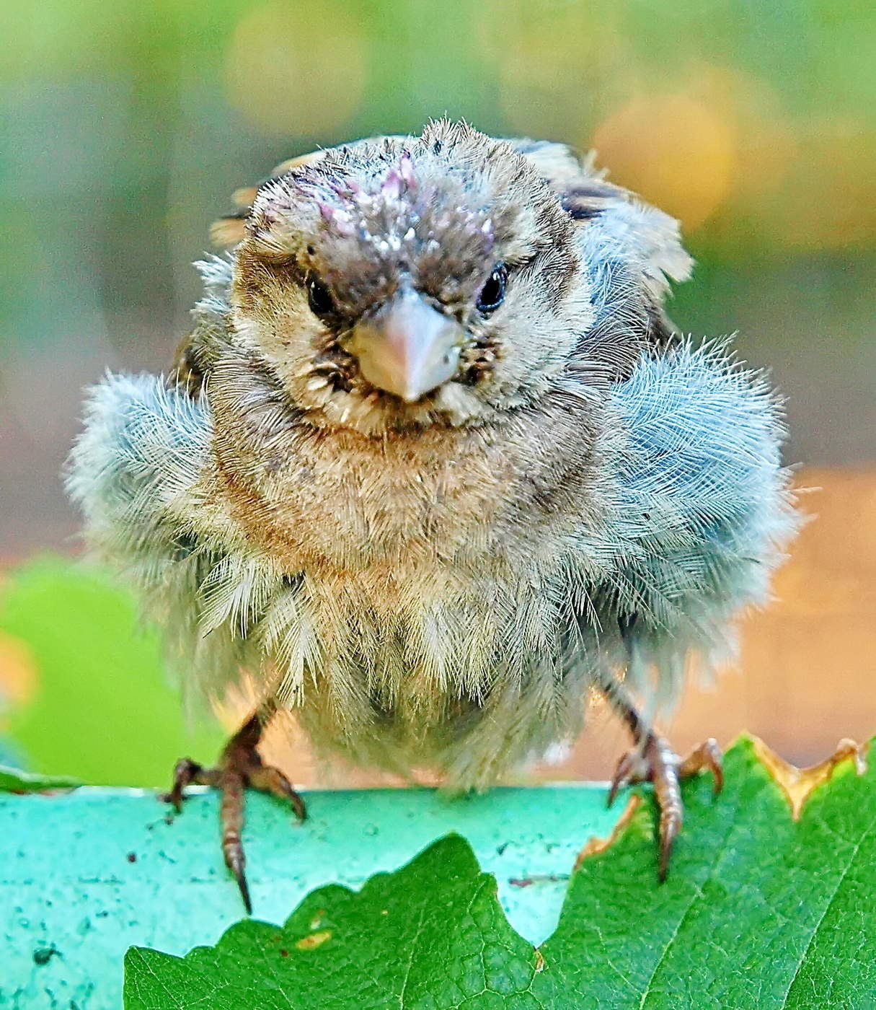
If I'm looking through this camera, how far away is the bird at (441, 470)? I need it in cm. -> 22.1 centimeters
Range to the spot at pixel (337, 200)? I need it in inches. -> 8.4 inches
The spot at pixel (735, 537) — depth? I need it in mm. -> 237 millimeters
